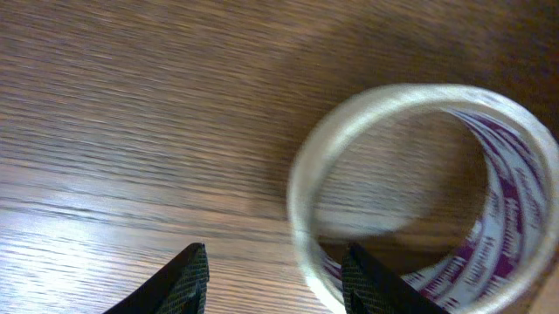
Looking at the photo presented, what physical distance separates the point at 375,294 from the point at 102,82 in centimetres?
11.1

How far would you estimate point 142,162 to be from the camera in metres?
0.11

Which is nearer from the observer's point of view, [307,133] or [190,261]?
[190,261]

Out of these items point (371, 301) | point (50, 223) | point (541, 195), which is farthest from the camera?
point (50, 223)

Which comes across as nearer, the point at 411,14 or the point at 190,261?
the point at 190,261

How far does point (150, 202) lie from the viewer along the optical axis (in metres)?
0.11

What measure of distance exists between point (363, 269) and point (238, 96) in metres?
0.07

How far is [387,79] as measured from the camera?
0.343 ft

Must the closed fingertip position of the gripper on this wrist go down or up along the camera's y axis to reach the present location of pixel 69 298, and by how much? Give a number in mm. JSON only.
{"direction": "down", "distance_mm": 28}

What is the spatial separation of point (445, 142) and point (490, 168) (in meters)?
0.02

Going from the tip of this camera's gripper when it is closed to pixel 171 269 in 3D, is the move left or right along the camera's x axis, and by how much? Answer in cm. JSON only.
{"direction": "left", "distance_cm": 2.7}

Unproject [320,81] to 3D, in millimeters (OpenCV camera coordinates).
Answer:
(15, -28, 104)

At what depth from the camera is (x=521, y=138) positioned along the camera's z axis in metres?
0.09

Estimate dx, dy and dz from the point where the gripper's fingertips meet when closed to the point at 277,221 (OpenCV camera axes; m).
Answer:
(0.000, -0.007, 0.022)

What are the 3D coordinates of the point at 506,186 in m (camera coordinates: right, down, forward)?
(0.085, 0.011, 0.106)

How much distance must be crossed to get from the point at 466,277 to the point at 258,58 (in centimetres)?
11.6

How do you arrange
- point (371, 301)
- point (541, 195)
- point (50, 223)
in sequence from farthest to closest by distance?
point (50, 223) → point (541, 195) → point (371, 301)

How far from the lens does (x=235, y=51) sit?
101 mm

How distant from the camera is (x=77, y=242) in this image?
0.12m

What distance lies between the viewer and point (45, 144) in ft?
0.35

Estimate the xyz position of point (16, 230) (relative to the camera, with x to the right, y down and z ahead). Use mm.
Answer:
(-108, 30, 115)

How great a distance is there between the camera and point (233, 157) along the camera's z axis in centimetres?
11.0

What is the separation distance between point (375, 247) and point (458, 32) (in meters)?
0.09

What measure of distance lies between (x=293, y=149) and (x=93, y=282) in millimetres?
104

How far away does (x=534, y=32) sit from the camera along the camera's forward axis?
4.01 inches

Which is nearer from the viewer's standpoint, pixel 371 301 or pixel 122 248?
pixel 371 301

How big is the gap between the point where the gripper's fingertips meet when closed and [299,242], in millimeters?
10
